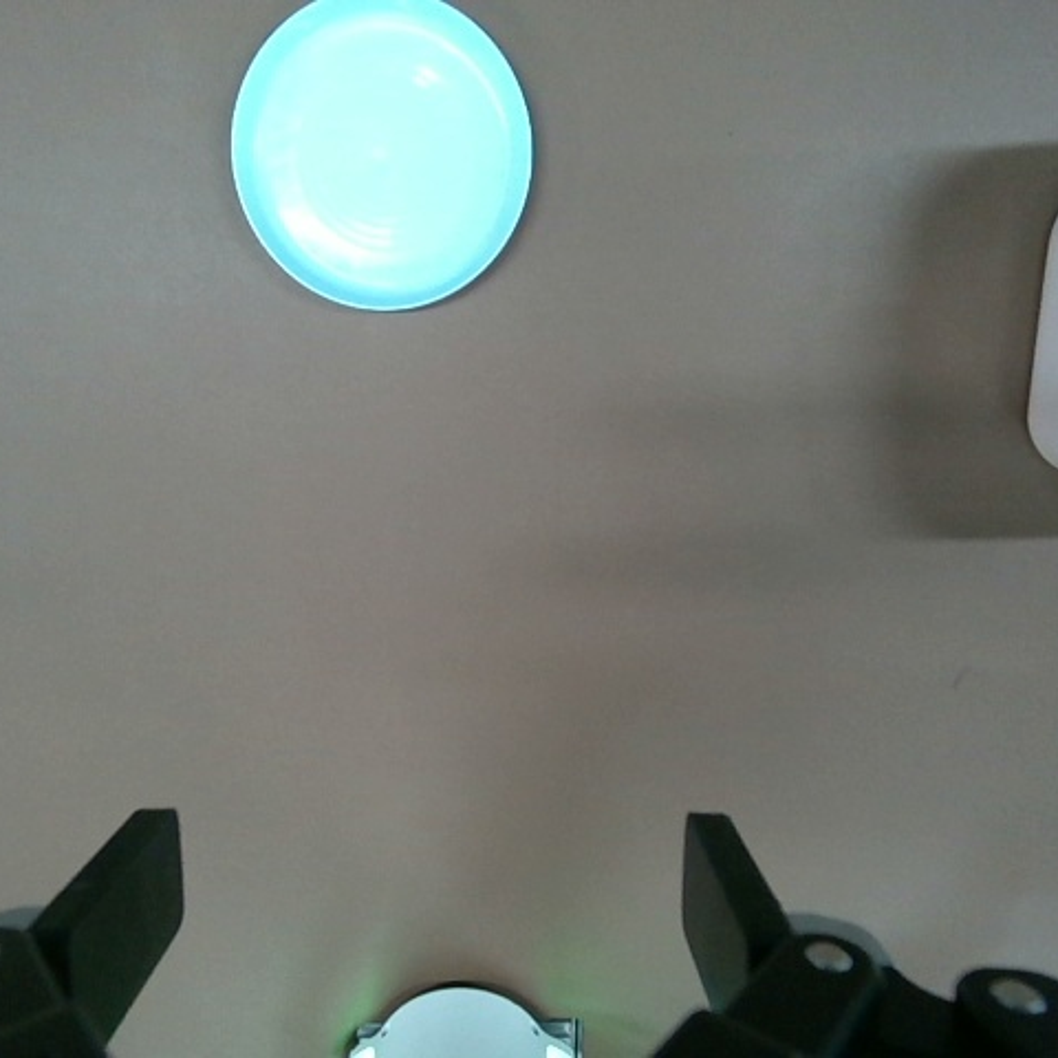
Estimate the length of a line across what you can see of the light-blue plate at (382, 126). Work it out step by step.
Real span ≈ 18.7 cm
Opposite edges: (232, 155), (532, 155)
Span in the image = 532 - 232 = 300 px
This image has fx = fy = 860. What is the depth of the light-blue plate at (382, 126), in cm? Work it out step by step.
Depth = focal length * real span / span in the image = 860 * 18.7 / 300 = 53.6 cm
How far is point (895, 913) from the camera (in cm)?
68.5
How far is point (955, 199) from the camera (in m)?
0.546
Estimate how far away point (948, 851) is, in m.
0.670
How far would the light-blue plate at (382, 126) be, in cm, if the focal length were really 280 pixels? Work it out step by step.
Depth = focal length * real span / span in the image = 280 * 18.7 / 300 = 17.5 cm
